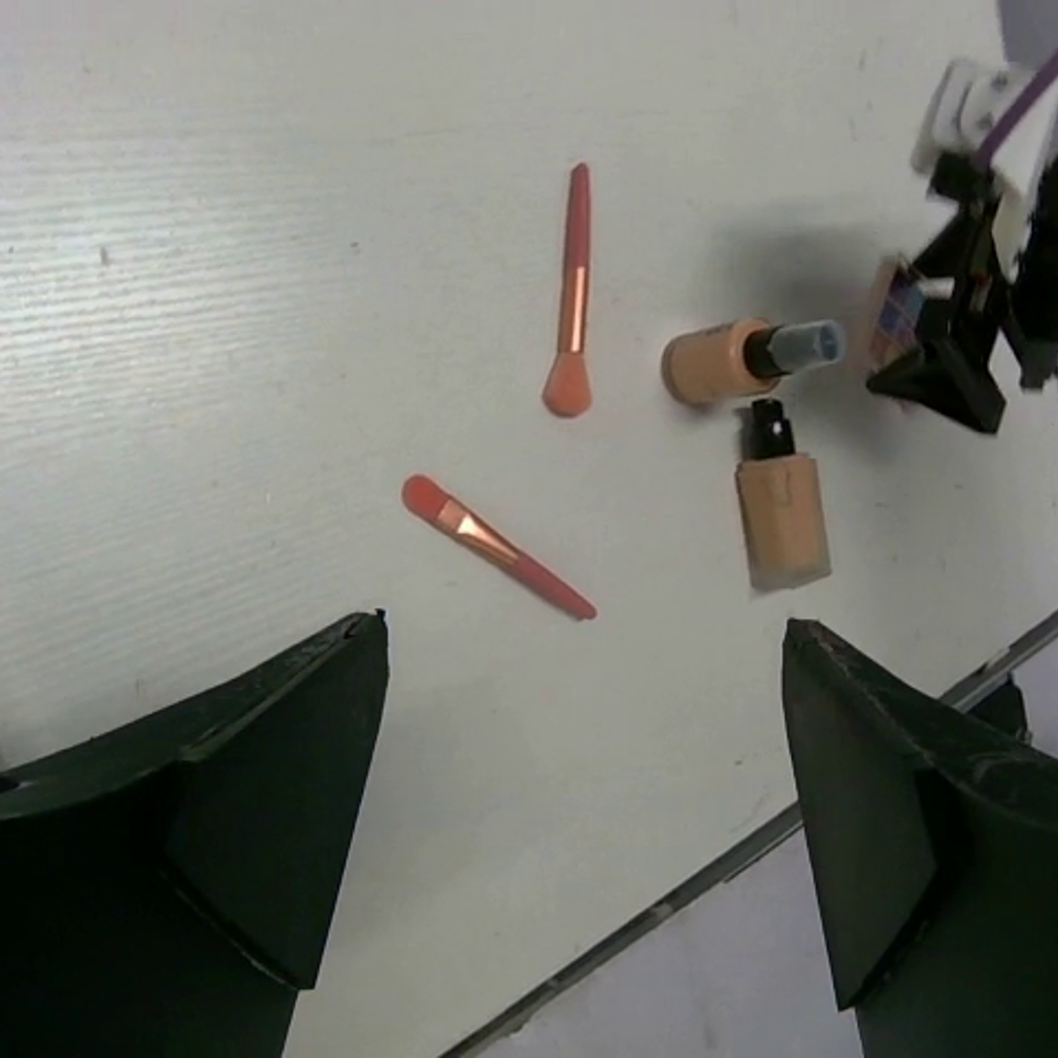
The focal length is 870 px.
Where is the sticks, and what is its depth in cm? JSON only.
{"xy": [497, 545], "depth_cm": 38.1}
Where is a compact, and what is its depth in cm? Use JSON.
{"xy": [893, 314], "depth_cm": 51.7}
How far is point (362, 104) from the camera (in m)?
0.35
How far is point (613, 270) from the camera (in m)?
0.42
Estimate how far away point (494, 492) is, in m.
0.39
